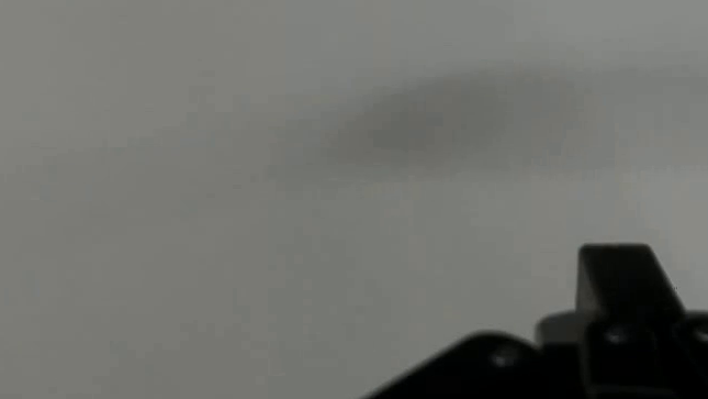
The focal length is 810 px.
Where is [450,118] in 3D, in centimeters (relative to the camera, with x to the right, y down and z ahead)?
(3.8, -3.2, 31.1)

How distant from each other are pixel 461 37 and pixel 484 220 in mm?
78

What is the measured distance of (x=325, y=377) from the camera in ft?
0.979

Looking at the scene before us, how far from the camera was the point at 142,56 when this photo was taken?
333 millimetres

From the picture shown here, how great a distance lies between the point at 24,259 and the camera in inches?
12.59

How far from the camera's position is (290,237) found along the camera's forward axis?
1.022 ft

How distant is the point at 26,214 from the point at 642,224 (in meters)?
0.232

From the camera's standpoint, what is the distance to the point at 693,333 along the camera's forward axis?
121mm

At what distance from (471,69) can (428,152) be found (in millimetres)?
40

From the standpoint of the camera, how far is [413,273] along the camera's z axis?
0.303 metres

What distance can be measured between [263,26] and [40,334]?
5.65 inches

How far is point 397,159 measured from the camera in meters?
0.310

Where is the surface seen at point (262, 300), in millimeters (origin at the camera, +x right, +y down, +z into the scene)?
(-33, 38, 308)

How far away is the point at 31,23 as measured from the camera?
0.343m

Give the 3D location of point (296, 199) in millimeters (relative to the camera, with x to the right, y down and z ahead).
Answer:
(-21, 0, 314)

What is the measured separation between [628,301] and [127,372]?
220 millimetres

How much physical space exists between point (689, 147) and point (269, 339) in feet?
0.577

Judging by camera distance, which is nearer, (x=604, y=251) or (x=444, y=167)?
(x=604, y=251)

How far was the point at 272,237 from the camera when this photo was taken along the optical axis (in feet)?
1.024

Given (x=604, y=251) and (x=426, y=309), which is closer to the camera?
(x=604, y=251)
